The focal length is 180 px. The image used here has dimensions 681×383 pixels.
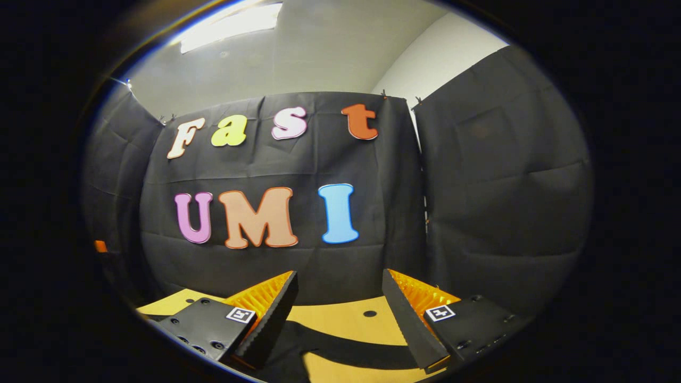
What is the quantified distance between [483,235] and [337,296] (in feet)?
2.429

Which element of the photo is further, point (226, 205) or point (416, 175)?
point (416, 175)

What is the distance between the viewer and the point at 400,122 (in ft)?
2.981

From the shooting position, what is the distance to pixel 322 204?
778 millimetres

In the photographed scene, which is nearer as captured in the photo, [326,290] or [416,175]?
[326,290]

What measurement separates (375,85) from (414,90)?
1.156ft

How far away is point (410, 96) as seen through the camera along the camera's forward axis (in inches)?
40.04

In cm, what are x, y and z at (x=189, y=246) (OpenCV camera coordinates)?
(-76.6, 22.2, 64.6)

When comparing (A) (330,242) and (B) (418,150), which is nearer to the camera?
(A) (330,242)

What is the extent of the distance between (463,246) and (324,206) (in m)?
0.708

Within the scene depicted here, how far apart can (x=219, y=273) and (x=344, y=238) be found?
652 millimetres

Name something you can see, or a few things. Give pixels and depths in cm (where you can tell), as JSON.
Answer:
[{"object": "desk", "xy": [346, 318], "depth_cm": 56.7}, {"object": "garment", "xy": [287, 356]}]

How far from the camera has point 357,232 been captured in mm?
785

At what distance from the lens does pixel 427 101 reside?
86.9cm

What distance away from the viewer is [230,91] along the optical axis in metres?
0.767

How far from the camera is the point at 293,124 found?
793 mm

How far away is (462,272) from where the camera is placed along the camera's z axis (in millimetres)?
638

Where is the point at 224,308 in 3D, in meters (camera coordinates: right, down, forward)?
(-0.058, 0.059, 0.062)
